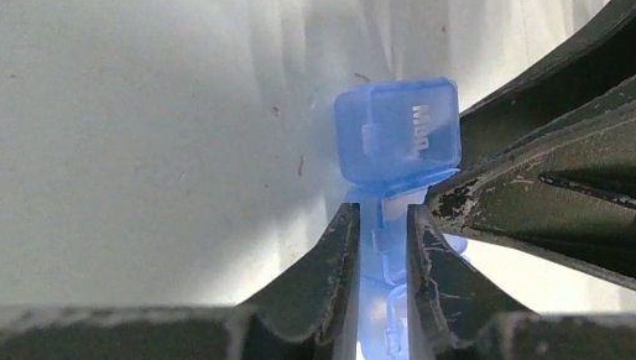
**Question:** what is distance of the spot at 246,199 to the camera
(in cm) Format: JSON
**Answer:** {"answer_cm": 14.1}

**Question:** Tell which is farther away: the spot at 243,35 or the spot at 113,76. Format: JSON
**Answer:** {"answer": "spot at 243,35"}

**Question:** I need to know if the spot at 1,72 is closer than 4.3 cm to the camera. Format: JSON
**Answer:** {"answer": false}

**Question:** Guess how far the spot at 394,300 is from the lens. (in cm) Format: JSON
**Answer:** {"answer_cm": 14.5}

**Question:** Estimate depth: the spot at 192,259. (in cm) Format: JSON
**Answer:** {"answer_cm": 13.1}

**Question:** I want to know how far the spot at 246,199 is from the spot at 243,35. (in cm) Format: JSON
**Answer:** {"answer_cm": 4.2}

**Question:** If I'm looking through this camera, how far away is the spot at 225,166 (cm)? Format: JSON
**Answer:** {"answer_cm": 13.6}

